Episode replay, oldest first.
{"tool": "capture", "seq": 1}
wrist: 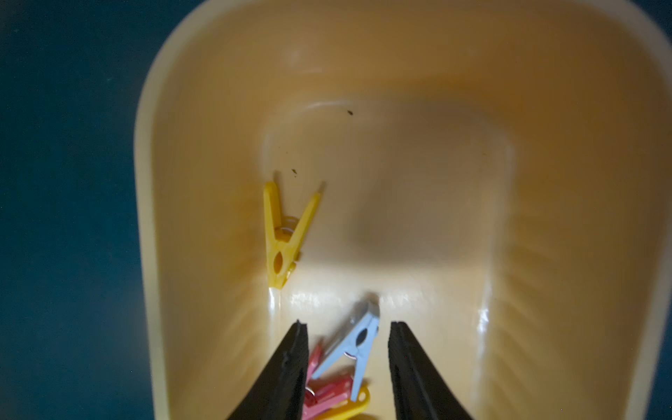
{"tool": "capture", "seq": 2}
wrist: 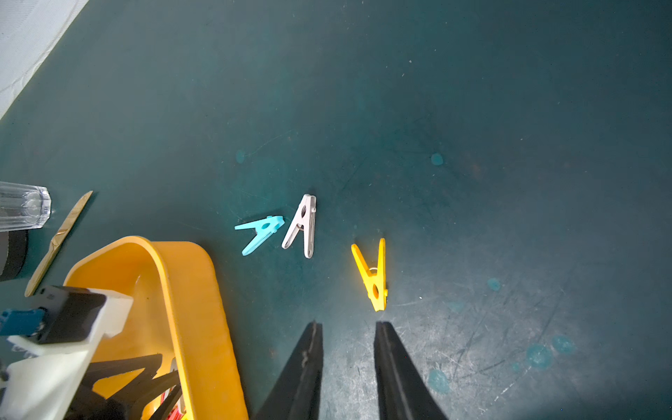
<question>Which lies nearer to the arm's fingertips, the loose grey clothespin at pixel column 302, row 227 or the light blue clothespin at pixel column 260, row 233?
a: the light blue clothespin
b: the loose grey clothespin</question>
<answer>b</answer>
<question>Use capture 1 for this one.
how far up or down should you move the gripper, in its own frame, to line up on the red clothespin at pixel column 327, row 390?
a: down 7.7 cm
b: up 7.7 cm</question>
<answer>a</answer>
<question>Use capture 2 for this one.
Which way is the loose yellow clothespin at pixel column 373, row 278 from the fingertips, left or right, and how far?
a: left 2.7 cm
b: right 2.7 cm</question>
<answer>b</answer>
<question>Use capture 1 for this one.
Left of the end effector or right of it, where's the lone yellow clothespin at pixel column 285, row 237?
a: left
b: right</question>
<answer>a</answer>
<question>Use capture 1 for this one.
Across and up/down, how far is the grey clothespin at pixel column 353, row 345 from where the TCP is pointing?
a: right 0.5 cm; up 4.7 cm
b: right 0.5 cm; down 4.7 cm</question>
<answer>b</answer>
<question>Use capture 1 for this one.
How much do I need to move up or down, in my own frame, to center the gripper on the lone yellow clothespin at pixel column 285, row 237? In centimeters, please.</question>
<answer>Up 1.0 cm.</answer>
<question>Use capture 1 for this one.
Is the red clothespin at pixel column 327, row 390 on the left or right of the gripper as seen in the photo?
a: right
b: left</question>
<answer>b</answer>
